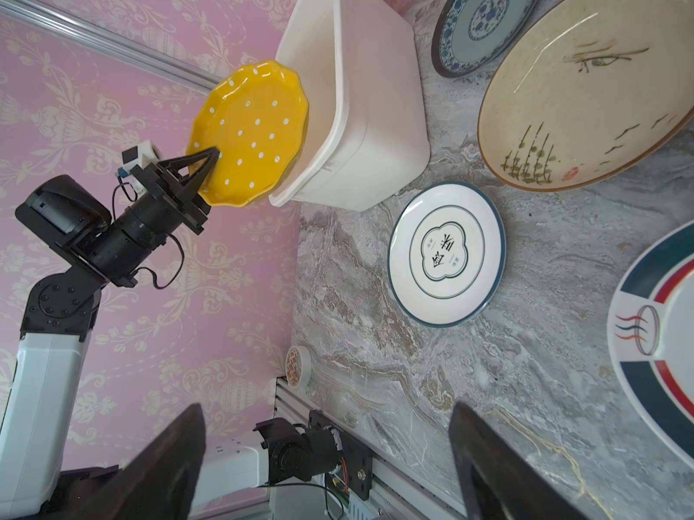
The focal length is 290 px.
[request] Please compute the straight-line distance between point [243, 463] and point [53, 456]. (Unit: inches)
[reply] 9.0 inches
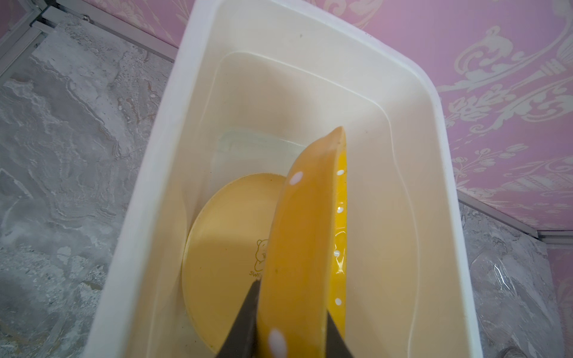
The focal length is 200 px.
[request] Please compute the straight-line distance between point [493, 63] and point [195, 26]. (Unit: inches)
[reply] 12.4 inches
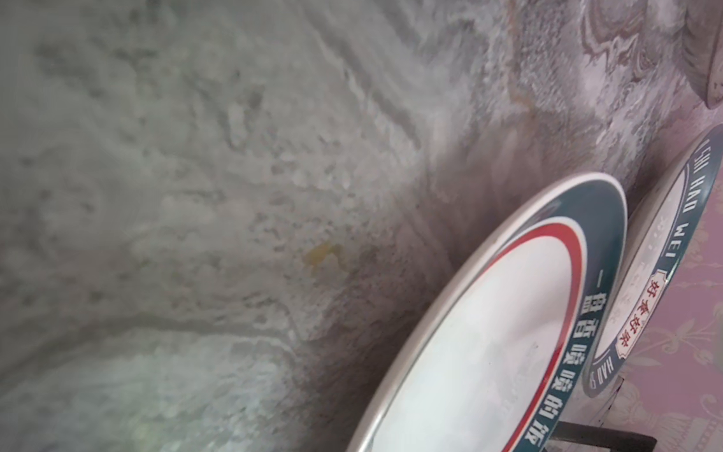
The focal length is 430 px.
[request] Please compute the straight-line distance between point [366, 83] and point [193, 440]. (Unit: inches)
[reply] 2.8 inches
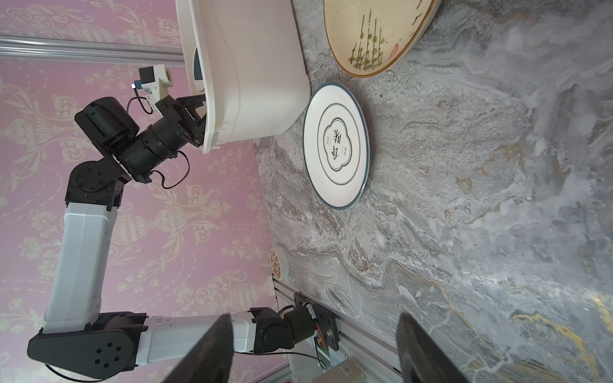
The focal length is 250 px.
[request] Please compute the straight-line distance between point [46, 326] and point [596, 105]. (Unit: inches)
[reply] 25.1 inches
